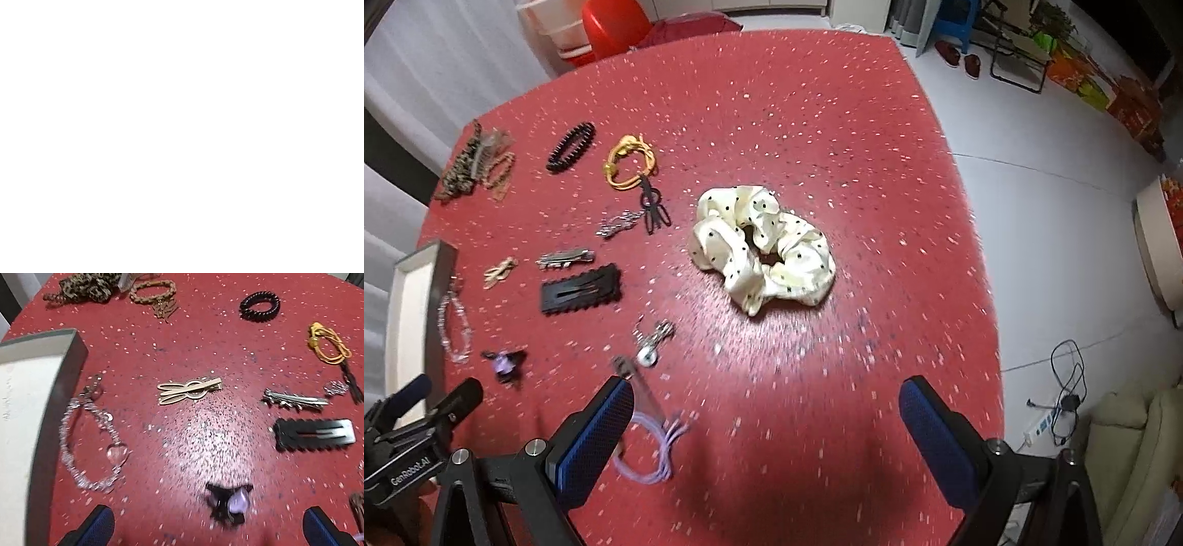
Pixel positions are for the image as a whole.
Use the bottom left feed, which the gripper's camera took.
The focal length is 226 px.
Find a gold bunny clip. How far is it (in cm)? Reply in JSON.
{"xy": [189, 388], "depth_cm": 19.1}
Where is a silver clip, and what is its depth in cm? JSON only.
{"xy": [294, 401], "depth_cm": 19.2}
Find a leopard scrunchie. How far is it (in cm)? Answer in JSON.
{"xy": [91, 280], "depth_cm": 20.5}
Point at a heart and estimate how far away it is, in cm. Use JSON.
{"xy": [88, 441], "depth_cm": 17.4}
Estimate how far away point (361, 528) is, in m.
0.166
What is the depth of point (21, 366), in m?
0.189
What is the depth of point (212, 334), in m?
0.217
